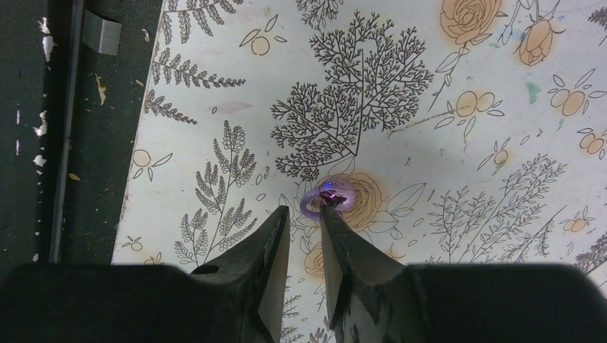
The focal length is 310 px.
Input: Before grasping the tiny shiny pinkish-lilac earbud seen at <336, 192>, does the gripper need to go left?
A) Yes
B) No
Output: B) No
